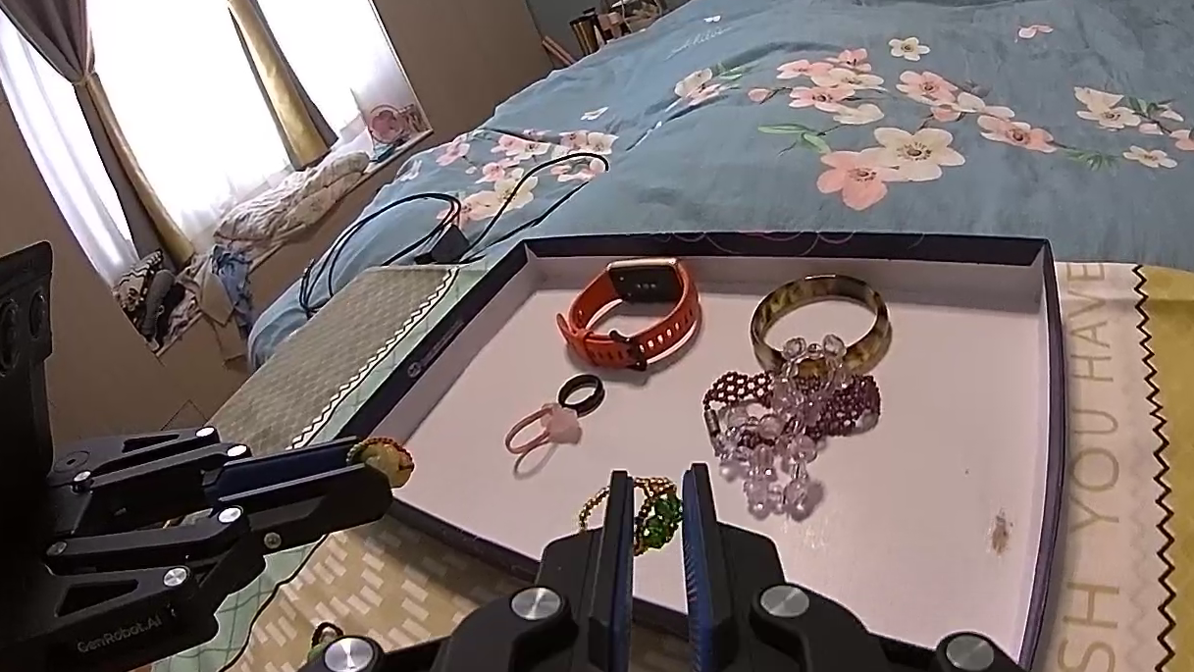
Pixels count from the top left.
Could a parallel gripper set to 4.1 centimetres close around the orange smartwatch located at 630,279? no
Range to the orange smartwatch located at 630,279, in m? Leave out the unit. 0.316
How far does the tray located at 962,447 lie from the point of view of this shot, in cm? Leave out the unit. 19.3
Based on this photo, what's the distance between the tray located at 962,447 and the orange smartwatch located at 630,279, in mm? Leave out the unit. 188
